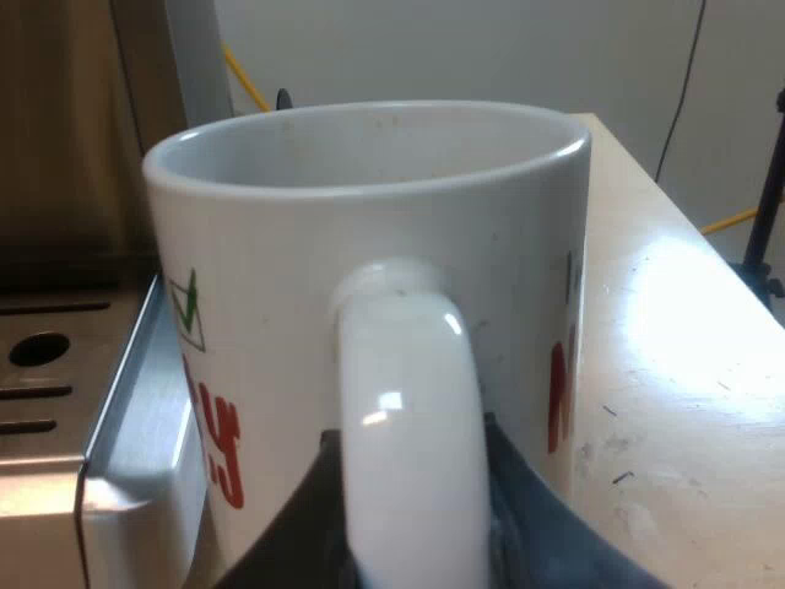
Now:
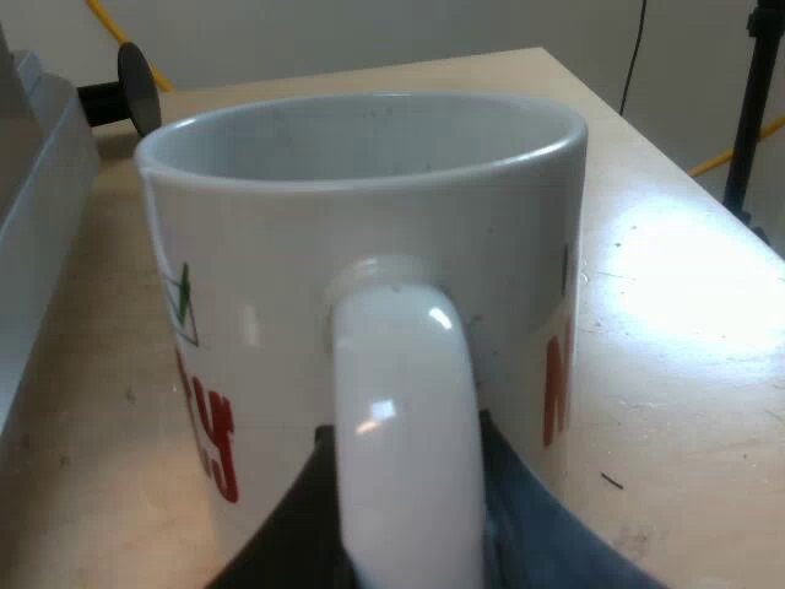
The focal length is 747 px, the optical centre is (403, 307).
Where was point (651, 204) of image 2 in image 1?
[662, 246]
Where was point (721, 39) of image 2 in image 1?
[753, 111]
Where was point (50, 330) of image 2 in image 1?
hidden
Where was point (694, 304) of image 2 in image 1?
[683, 316]
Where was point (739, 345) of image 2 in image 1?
[709, 343]
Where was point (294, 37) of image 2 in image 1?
[378, 88]
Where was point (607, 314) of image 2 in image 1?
[621, 318]
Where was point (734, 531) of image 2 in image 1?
[687, 447]
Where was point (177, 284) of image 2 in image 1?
moved
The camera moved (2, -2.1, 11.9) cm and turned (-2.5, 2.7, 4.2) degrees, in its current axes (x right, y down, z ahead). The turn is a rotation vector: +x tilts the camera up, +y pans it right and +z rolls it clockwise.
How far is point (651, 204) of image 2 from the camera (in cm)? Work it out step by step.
In image 1: (662, 246)
Lens distortion: small
With the camera's turn undone = (662, 246) rotated by (2.5, -2.7, -4.2) degrees = (618, 197)
Disparity in x = 618 - 651 = -33 px
Pixels from centre = 618 - 403 = 215 px
Depth = (focal length * move right - pixels from centre * move ahead) / disparity = (747 * 2 - 215 * 11.9) / (-33) = (1494 - 2558.5) / (-33) = -1064.5 / (-33) = 32.3 cm
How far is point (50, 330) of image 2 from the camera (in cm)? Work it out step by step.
In image 1: hidden, so can't triangulate
Estimated depth: about 26.7 cm
